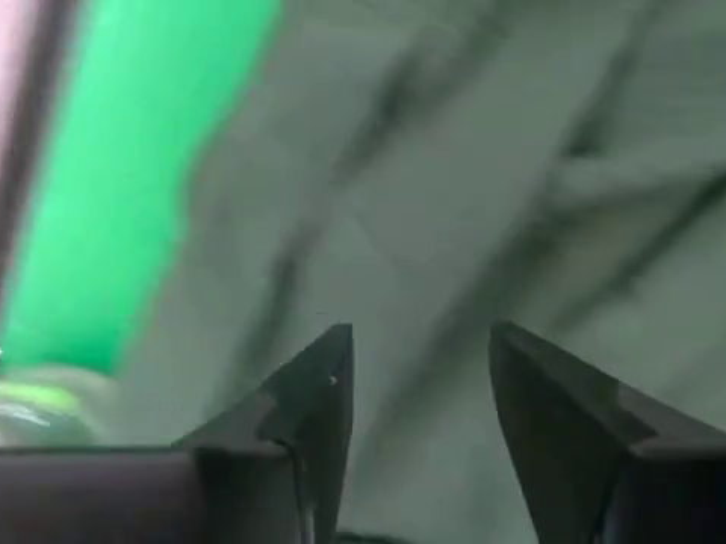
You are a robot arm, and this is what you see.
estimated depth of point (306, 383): 2.9in
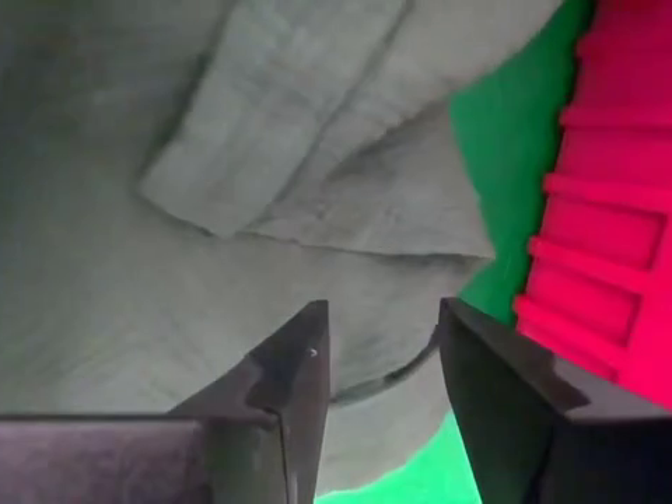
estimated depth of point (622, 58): 6.1in
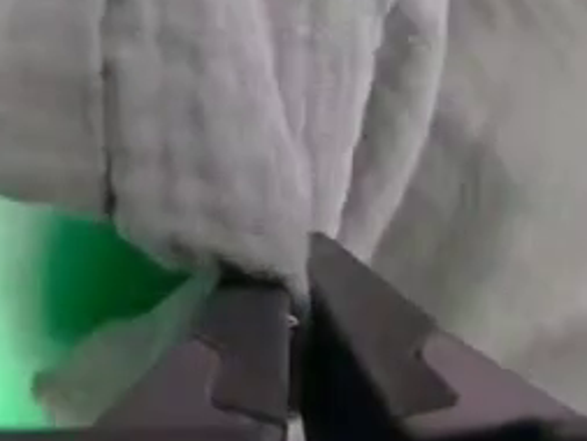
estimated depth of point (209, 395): 2.5in
